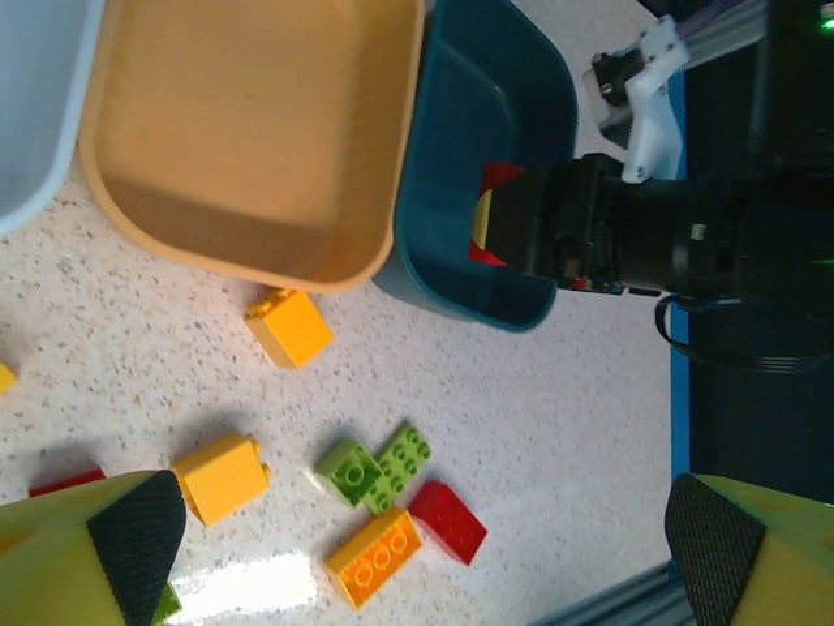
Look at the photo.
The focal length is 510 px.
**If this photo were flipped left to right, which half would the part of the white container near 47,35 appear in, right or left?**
Right.

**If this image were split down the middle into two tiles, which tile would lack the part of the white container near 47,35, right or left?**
Right.

